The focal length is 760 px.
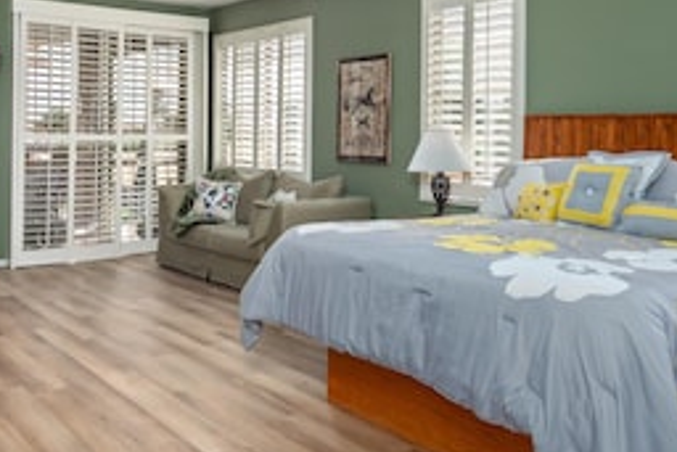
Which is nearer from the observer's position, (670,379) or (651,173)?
(670,379)

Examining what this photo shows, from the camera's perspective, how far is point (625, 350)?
2.24m

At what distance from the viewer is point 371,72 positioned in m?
5.93

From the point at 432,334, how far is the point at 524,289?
41cm

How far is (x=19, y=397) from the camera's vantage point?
3.76 metres

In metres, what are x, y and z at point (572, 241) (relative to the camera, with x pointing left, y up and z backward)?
(-1.01, -0.05, -3.34)

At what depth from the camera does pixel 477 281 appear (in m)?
2.71

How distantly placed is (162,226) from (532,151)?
3.55 m

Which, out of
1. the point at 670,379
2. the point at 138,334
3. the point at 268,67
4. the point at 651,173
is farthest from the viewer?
the point at 268,67

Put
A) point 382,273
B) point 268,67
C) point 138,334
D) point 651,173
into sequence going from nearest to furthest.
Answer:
point 382,273, point 651,173, point 138,334, point 268,67

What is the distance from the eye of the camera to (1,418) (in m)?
3.50

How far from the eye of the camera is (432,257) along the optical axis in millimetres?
3026

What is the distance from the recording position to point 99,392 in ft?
12.6

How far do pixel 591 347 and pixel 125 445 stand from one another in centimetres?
191

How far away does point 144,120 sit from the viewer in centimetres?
752

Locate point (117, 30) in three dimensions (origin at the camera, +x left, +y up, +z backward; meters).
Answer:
(2.13, 1.90, -7.18)

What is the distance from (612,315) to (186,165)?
618 centimetres

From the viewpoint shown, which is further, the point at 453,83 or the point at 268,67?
the point at 268,67

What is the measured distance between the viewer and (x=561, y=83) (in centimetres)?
463

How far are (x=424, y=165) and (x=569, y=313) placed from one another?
8.67ft

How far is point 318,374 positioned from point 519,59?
2335mm

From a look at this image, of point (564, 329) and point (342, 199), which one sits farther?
point (342, 199)

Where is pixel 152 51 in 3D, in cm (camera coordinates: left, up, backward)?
(186, 176, -748)
